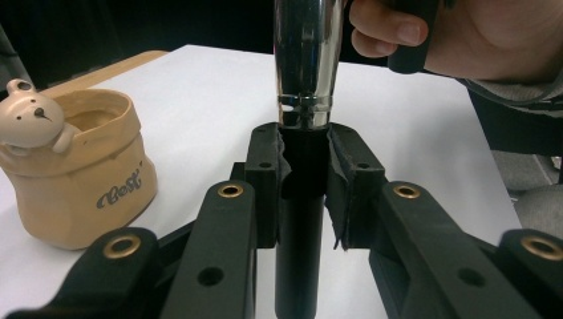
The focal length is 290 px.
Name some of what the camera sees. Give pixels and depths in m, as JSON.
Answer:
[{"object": "brush", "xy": [304, 100], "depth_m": 0.083}, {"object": "pot", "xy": [73, 176], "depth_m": 0.159}]

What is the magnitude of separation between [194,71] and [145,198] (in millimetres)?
319

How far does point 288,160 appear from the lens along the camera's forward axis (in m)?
0.094

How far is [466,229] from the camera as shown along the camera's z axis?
0.206 meters

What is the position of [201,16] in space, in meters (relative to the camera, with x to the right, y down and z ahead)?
(-0.272, -0.482, 0.967)

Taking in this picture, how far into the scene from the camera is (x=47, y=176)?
0.153 m

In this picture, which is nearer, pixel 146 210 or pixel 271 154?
pixel 271 154

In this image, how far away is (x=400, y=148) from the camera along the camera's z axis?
293 mm

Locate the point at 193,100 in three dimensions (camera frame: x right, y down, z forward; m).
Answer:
(-0.116, -0.078, 0.378)

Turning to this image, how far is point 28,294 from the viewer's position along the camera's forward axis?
164 millimetres

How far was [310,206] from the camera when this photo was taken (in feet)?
0.322

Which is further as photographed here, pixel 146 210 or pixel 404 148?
pixel 404 148

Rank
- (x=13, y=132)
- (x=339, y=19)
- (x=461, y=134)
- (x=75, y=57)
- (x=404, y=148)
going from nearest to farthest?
(x=339, y=19)
(x=13, y=132)
(x=404, y=148)
(x=461, y=134)
(x=75, y=57)

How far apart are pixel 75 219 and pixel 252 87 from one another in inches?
11.71

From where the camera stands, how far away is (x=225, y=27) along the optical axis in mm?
915

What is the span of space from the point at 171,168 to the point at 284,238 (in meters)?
0.190

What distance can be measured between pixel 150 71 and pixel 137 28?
911 millimetres

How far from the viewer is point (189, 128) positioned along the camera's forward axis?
1.048ft
